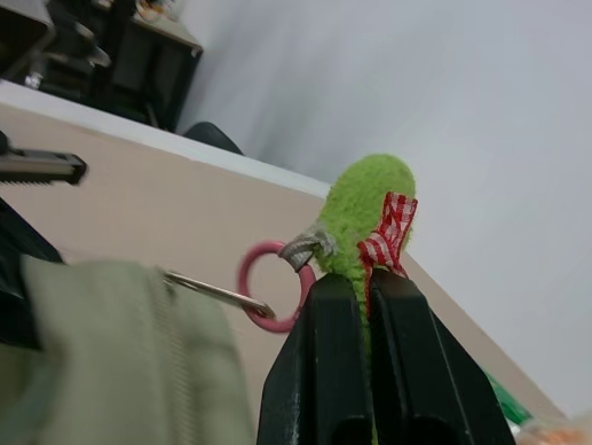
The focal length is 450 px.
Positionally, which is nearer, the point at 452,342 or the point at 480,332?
the point at 452,342

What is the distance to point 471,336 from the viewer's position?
0.627m

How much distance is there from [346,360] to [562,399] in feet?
2.019

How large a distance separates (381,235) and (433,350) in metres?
0.033

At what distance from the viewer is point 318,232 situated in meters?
0.099

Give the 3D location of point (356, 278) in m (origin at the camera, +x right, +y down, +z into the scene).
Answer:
(0.012, 0.011, 0.090)

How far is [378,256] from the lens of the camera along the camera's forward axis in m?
0.093

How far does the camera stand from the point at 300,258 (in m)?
0.102

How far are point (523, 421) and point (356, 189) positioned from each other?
393mm

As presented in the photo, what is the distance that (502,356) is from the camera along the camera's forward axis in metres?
0.610

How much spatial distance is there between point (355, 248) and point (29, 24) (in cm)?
12.7

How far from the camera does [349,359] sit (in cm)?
6.5

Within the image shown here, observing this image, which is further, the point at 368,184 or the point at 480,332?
the point at 480,332

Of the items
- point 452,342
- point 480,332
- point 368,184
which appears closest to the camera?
point 452,342

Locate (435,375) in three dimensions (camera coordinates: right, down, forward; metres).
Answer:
(0.020, 0.022, 0.063)

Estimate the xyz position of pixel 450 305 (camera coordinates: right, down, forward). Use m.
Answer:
(0.239, 0.128, 0.689)

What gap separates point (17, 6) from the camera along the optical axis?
0.462ft

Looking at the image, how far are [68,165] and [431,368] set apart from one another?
0.586ft

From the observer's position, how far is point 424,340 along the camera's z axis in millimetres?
68

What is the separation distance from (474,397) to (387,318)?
0.058 feet

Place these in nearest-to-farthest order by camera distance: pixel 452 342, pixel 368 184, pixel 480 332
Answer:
1. pixel 452 342
2. pixel 368 184
3. pixel 480 332

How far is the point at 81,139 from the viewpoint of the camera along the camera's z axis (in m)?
0.615
